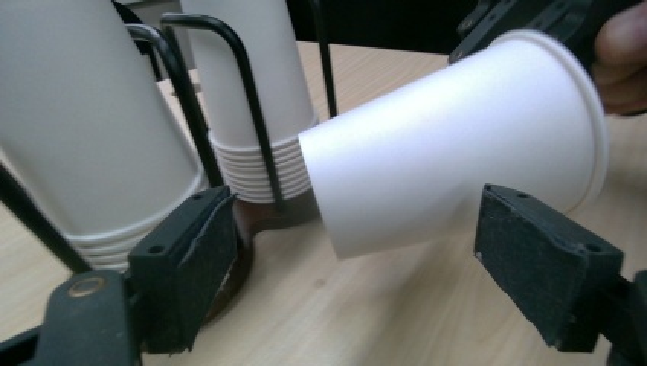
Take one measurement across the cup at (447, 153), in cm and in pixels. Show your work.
Real span ≈ 9.3 cm
Opposite edges: (316, 197), (598, 103)
Span in the image = √((598 − 316)² + (197 − 103)²) = 297 px
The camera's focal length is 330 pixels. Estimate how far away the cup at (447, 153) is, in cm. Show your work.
Distance = focal length × real span / span in the image = 330 × 9.3 / 297 = 10.3 cm
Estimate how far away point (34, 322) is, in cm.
18.5
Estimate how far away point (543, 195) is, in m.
0.113
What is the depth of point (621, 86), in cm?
13.2
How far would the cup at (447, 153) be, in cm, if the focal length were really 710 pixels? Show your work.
Distance = focal length × real span / span in the image = 710 × 9.3 / 297 = 22.2 cm
